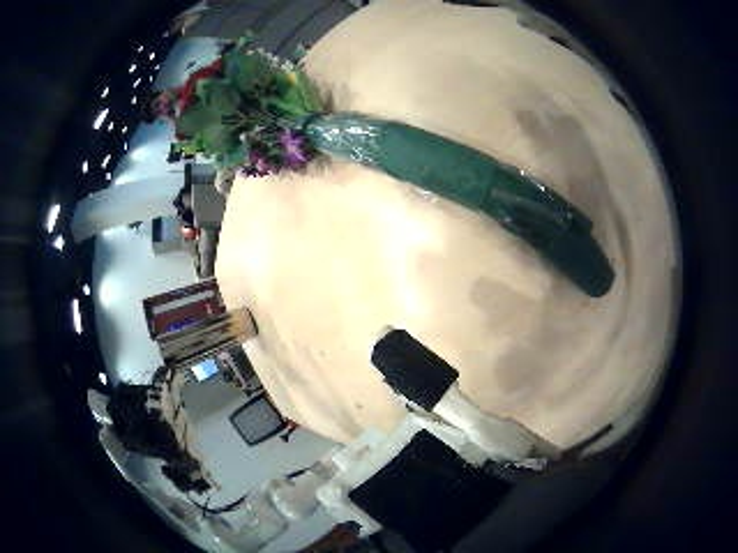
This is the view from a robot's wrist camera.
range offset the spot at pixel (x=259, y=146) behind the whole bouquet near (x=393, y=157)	4.6 cm
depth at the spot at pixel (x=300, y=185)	21.7 cm
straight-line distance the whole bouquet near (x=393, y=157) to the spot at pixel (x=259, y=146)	15.4 cm
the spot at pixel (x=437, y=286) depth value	14.9 cm
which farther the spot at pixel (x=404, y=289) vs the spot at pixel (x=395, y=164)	The spot at pixel (x=404, y=289)
